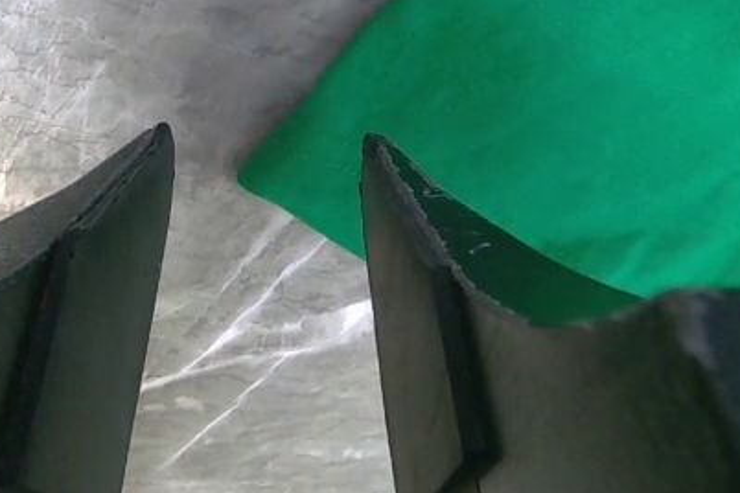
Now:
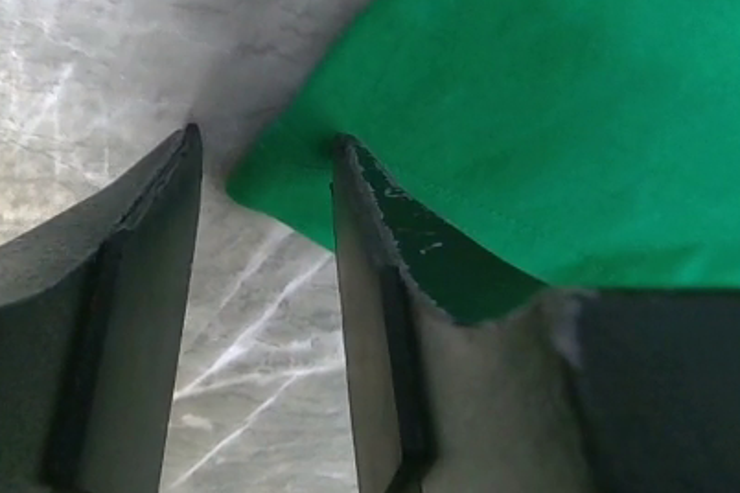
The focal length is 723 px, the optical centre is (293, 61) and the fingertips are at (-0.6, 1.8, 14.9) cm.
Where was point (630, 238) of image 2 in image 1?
[585, 224]
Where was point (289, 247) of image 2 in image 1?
[289, 233]
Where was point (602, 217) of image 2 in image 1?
[563, 206]
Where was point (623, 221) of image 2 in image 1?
[580, 209]
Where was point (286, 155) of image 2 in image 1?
[295, 149]
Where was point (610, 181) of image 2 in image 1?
[571, 173]
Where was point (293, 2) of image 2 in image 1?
[310, 9]
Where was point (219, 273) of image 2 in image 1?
[223, 258]
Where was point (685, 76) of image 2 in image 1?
[636, 82]
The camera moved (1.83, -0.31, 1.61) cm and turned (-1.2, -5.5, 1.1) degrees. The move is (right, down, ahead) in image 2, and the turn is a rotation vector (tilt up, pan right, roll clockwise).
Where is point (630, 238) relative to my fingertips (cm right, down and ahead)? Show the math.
In image 1: (585, 224)
Lens distortion: small
Corrected for the turn = (585, 224) rotated by (1.2, 5.5, -1.1) degrees = (671, 209)
Parallax in x = 671 - 630 = 41 px
Pixels from centre = 671 - 293 = 378 px
Depth = (focal length * move right - pixels from centre * move ahead) / parallax = (723 * 1.83 - 378 * 1.61) / 41 = (1323.09 - 608.58) / 41 = 714.51 / 41 = 17.4 cm
Right of the camera = (x - centre x) * depth / focal length = (630 - 293) * 17.4 / 723 = 8.1 cm
Down from the camera = (y - centre y) * depth / focal length = (238 - 61) * 17.4 / 723 = 4.3 cm
From the fingertips = (right, down, depth) - fingertips = (8.1, 4.3, 17.4) - (-0.6, 1.8, 14.9) = (8.7, 2.5, 2.5) cm
Is that point where the fingertips would close? no
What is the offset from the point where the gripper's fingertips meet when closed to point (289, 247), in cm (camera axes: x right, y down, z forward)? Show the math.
In image 1: (289, 233)
Lens distortion: small
Corrected for the turn = (289, 233) rotated by (1.2, 5.5, -1.1) degrees = (362, 217)
Parallax in x = 362 - 289 = 73 px
Pixels from centre = 362 - 293 = 69 px
Depth = (focal length * move right - pixels from centre * move ahead) / parallax = (723 * 1.83 - 69 * 1.61) / 73 = (1323.09 - 111.09) / 73 = 1212 / 73 = 16.6 cm
Right of the camera = (x - centre x) * depth / focal length = (289 - 293) * 16.6 / 723 = -0.1 cm
Down from the camera = (y - centre y) * depth / focal length = (247 - 61) * 16.6 / 723 = 4.3 cm
From the fingertips = (right, down, depth) - fingertips = (-0.1, 4.3, 16.6) - (-0.6, 1.8, 14.9) = (0.5, 2.5, 1.7) cm
Is that point where the fingertips would close? no
